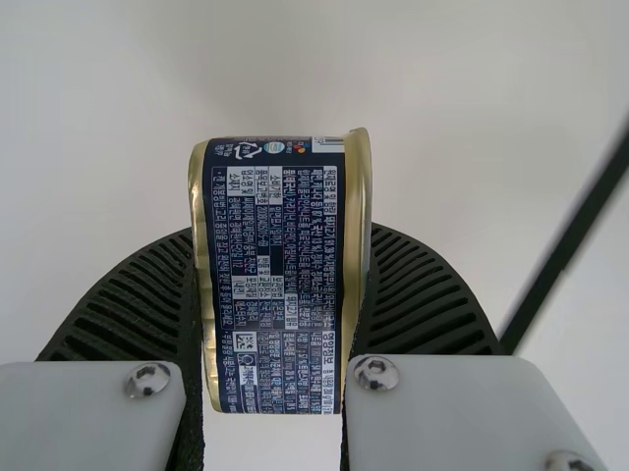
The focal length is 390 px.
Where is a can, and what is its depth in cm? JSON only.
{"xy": [280, 205], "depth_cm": 9.8}
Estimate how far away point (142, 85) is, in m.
0.25
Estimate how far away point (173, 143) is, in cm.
24.9
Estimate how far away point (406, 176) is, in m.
0.25
